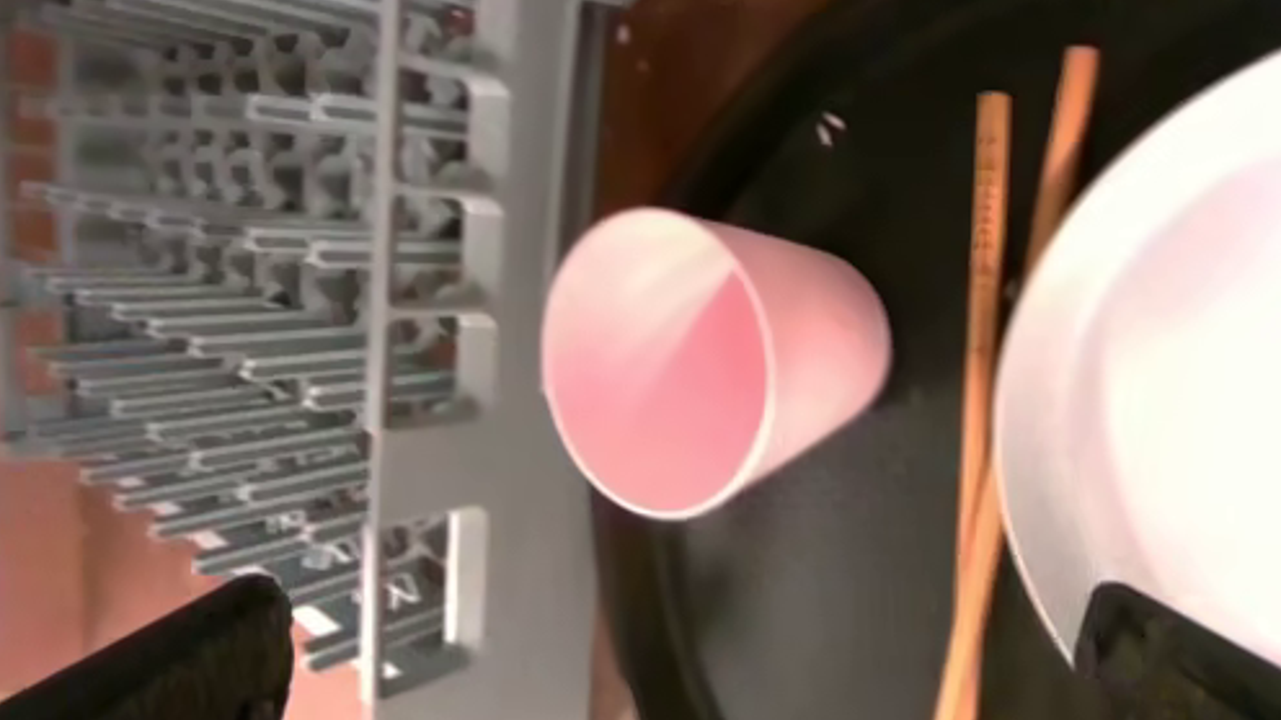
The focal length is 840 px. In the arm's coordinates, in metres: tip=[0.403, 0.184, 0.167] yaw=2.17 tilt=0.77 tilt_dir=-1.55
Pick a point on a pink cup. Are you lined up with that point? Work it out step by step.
Pink cup: pixel (714, 321)
Going straight down, the gripper lands at: (1073, 430)
Error right in the image ≈ -0.089 m
Error up in the image ≈ 0.027 m
Image right, in the arm's axes = (cos(yaw), sin(yaw)) = (cos(2.17), sin(2.17)) = (-0.564, 0.826)
Image up, in the arm's axes = (-sin(yaw), cos(yaw)) = (-0.826, -0.564)
Move = error right × image right + error up × image up = -0.089 × (-0.564, 0.826) + 0.027 × (-0.826, -0.564) = (0.028, -0.089) m
Target = tip + move = (0.403, 0.184) + (0.028, -0.089) = (0.431, 0.095) m
Length of the move = √(0.028² + (-0.089)²) = 0.093 m
Lined up (within 0.02 m)? 0.093 ≥ 0.02, so no
